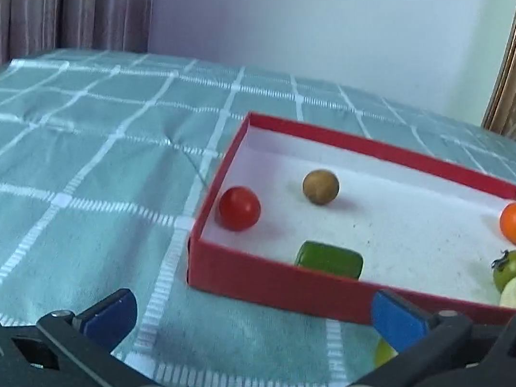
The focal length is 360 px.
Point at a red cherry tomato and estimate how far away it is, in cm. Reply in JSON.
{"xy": [237, 207], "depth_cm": 21.7}
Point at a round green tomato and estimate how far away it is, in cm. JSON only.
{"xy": [514, 264], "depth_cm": 20.4}
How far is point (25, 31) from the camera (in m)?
0.663
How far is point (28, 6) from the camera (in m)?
0.637
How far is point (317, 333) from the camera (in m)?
0.172
